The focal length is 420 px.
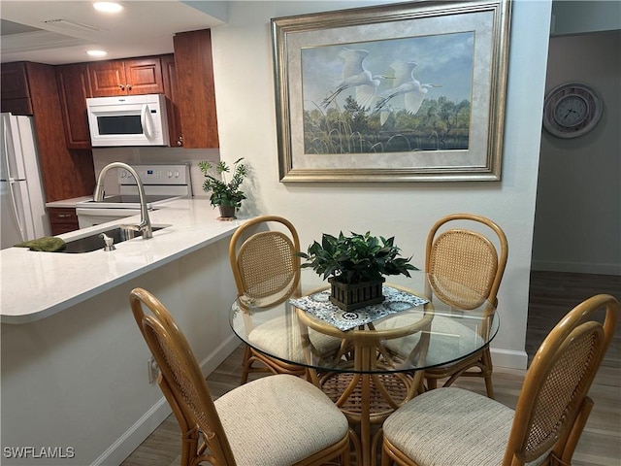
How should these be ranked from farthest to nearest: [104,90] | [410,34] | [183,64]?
[104,90] → [183,64] → [410,34]

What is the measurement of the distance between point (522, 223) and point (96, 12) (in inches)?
103

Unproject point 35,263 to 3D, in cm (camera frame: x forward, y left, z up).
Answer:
(188, 122, -14)

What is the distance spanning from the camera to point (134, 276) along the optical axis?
5.76 feet

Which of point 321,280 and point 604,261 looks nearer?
point 321,280

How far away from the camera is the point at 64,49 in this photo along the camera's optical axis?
3.21 metres

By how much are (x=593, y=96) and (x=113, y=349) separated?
4.45m

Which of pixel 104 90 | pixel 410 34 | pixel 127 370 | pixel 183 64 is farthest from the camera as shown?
pixel 104 90

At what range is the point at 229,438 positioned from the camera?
1.31m

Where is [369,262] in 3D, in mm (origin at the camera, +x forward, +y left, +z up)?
(1521, -211, -107)

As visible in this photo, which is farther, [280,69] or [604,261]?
[604,261]

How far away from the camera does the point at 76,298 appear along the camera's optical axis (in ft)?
4.82

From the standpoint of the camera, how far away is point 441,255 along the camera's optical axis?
221 cm

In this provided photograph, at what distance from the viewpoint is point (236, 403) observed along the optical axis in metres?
1.46

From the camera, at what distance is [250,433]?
1315 millimetres

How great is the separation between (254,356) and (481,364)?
105 cm

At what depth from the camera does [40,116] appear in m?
3.71

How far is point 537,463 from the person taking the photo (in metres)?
1.20

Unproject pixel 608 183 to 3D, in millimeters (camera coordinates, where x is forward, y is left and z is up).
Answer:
(4035, -2848, 468)

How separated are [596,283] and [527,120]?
8.17 feet

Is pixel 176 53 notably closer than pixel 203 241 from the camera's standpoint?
No

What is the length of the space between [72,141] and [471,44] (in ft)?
11.5

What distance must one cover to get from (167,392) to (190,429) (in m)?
0.15
